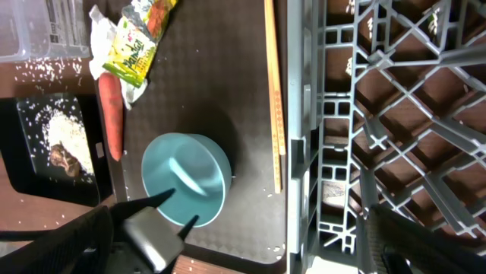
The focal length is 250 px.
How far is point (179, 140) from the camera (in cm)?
32.0
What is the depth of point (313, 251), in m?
0.258
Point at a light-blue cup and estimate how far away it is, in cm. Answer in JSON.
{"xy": [186, 167], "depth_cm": 34.1}
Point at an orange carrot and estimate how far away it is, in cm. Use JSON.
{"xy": [108, 82], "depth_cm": 33.7}
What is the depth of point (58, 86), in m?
0.426
